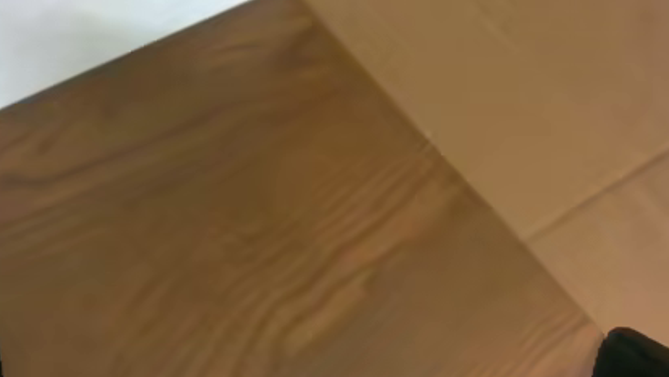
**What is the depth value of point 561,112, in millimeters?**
438 mm.

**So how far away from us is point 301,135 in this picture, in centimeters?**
The camera is 55.7 cm from point 301,135.

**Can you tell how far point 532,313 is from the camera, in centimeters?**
Looks like 53.3 cm.

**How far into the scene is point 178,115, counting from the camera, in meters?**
0.533 m or so.

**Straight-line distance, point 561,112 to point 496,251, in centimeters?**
My estimate is 17.3 cm.

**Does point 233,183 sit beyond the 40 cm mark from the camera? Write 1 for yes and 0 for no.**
1

